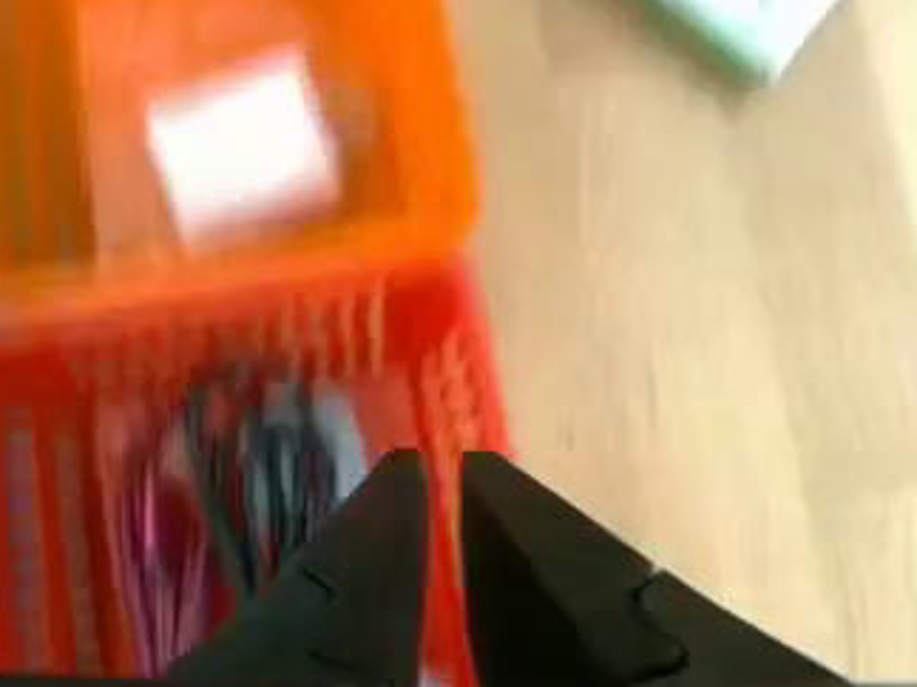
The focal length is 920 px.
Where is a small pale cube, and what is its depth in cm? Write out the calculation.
Position in the image: (242, 146)
Opposite edges: (160, 178), (324, 122)
Apparent span = sqrt((324 - 160)^2 + (178 - 122)^2) = 173 px
Actual span ≈ 4.3 cm
Depth = focal length * actual span / apparent span = 920 * 4.3 / 173 = 22.9 cm
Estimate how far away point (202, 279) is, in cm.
19.4
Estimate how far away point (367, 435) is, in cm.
24.0
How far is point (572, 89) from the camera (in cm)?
26.4
